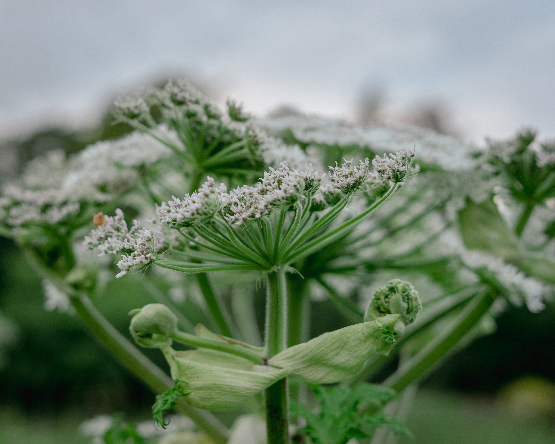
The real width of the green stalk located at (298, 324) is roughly 2.1 centimeters.
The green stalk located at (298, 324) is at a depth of 64.0 centimeters.
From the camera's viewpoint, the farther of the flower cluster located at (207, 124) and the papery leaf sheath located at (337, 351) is the flower cluster.
